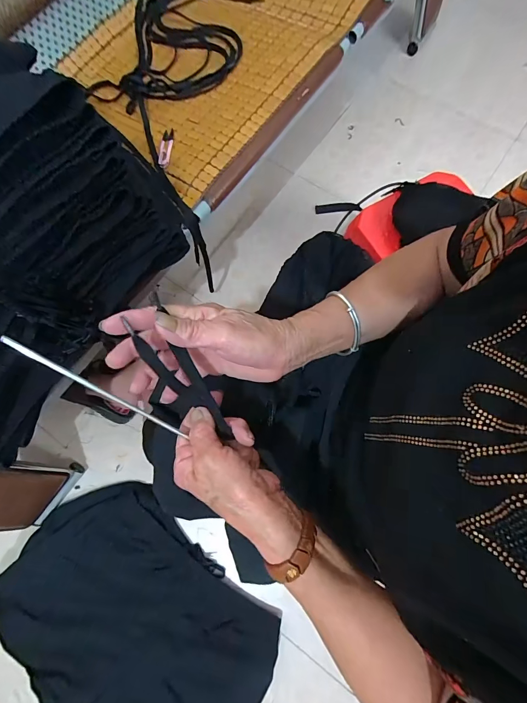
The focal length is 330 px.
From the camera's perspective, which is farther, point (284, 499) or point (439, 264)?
point (439, 264)

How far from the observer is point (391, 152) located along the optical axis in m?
1.063

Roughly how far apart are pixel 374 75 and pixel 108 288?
109.9cm

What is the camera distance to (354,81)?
3.263ft

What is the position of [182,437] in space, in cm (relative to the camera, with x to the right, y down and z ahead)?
(-6.7, 7.2, 27.4)

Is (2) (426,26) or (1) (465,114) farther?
(2) (426,26)

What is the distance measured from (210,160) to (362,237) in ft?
1.083

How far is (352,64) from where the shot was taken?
3.119ft

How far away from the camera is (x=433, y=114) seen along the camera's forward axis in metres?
1.086

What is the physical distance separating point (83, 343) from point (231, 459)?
364 mm

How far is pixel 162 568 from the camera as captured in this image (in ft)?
2.393

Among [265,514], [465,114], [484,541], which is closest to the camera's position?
[484,541]

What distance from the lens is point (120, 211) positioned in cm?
45.7

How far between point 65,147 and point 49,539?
0.803m

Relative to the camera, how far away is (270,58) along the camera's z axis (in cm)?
71.8

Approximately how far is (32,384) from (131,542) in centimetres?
48.0

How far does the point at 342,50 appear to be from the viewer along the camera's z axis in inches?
28.63

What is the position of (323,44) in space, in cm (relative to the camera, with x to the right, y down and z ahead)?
(12.7, -64.8, 69.8)

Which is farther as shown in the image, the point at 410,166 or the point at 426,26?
the point at 426,26

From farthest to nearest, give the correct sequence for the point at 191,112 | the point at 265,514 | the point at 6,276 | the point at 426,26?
the point at 426,26 > the point at 191,112 > the point at 6,276 > the point at 265,514

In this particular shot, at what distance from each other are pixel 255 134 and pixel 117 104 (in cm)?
31.8

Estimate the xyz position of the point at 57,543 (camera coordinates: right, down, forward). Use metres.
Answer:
(-0.466, 0.434, 0.748)

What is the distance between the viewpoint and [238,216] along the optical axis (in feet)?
3.403
